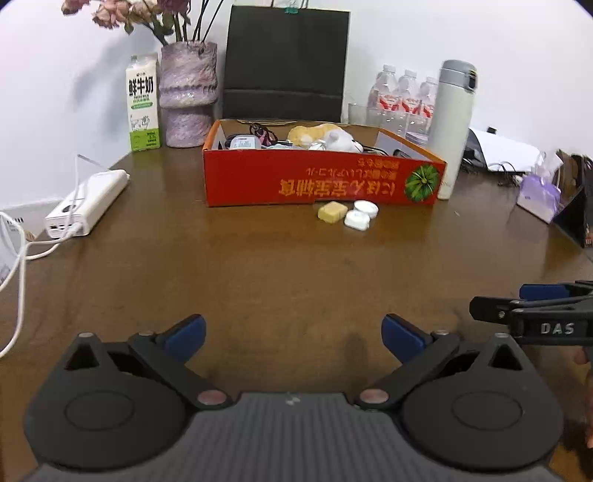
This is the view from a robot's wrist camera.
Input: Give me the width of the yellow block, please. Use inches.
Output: Roughly 1.2 inches.
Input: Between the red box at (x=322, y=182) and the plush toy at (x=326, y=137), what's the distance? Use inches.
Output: Roughly 5.4 inches.
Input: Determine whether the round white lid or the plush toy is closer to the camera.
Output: The round white lid.
